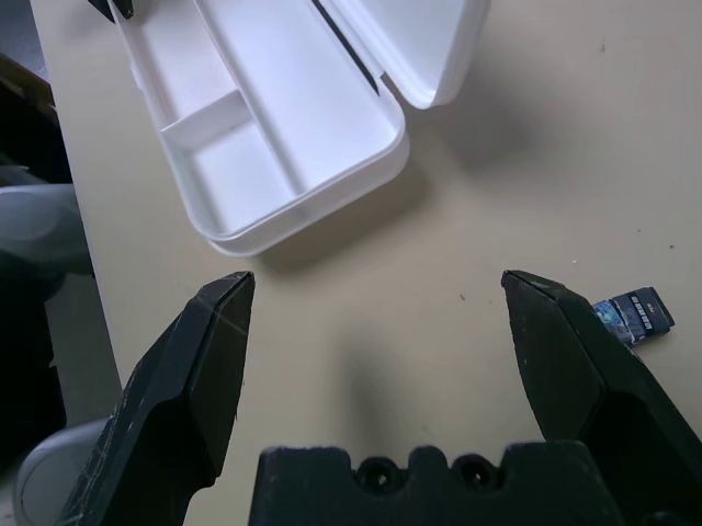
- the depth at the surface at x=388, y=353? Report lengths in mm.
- Roughly 164 mm from the viewpoint.
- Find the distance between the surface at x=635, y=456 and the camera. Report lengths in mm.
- About 73 mm.
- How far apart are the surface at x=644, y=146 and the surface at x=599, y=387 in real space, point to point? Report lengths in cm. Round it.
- They're about 14 cm apart.
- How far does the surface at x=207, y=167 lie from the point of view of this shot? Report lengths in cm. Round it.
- 21 cm or so.
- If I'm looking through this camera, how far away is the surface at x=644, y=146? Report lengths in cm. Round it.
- 17 cm from the camera.
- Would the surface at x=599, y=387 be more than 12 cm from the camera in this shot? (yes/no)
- no
